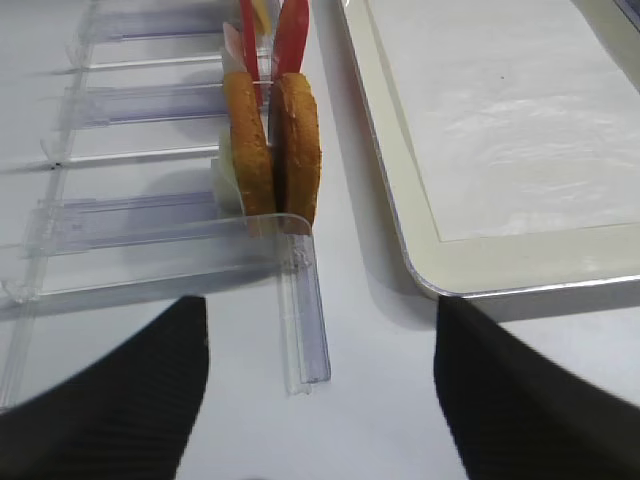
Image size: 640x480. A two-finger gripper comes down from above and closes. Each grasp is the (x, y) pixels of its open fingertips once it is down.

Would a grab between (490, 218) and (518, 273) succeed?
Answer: No

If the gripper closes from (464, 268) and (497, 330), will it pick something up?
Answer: Yes

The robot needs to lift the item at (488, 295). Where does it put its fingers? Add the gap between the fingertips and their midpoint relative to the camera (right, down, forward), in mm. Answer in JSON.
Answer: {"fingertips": [[489, 275], [503, 317]], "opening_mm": 29, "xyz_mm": [108, 49, 304]}

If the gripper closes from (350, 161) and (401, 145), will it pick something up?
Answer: Yes

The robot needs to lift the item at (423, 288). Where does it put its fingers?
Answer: [[353, 158], [398, 148]]

